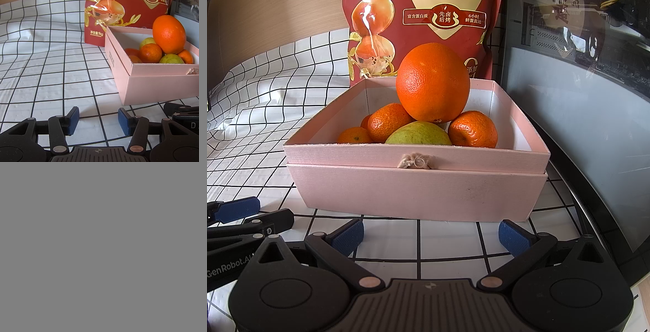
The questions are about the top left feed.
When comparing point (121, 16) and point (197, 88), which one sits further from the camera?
point (121, 16)

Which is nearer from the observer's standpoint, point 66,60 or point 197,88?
point 197,88

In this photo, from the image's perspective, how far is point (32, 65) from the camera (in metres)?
0.27

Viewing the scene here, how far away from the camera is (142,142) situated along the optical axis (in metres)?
0.07

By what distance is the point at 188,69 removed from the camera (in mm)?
161

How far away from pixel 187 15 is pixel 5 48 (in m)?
0.60

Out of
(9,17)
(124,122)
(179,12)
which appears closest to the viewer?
(124,122)

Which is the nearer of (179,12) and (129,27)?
(129,27)

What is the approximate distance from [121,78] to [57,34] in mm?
261

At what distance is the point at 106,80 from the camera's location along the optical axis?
0.23 m

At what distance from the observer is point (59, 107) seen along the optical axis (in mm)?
179

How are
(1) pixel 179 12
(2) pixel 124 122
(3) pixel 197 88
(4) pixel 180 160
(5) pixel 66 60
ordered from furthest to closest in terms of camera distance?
(1) pixel 179 12, (5) pixel 66 60, (3) pixel 197 88, (2) pixel 124 122, (4) pixel 180 160

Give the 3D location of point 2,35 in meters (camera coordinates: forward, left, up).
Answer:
(0.302, 0.296, 0.141)

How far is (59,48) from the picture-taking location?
13.80 inches

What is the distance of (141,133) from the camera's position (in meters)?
0.08

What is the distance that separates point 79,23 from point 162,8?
0.26 metres

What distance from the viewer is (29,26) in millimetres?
313

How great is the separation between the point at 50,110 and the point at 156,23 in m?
0.24

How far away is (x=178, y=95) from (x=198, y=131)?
0.10 meters

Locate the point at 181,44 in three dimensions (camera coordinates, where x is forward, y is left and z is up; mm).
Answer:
(200, -152, 67)

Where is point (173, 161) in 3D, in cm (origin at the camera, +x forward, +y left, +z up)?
(4.7, -3.6, -3.9)

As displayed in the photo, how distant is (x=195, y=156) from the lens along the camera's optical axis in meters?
0.04

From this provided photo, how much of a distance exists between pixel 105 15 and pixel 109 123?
272mm
